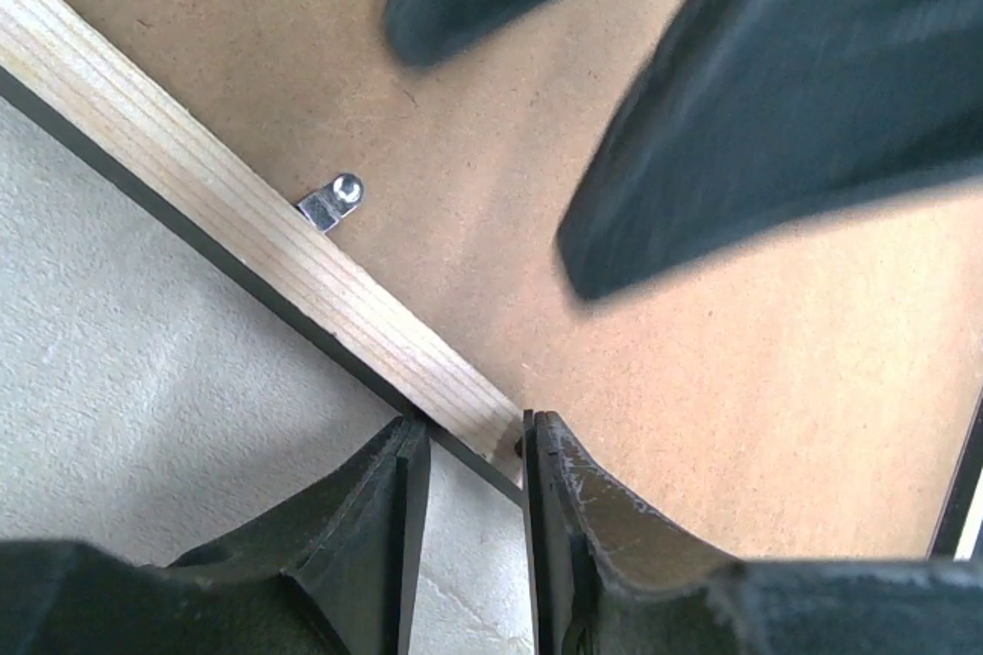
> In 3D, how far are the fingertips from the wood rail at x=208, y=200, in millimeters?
73 millimeters
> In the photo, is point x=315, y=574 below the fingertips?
yes
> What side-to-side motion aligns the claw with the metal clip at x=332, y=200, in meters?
0.029 meters left
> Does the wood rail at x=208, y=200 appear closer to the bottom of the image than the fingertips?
no
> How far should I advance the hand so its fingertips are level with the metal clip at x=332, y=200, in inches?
1.1 inches
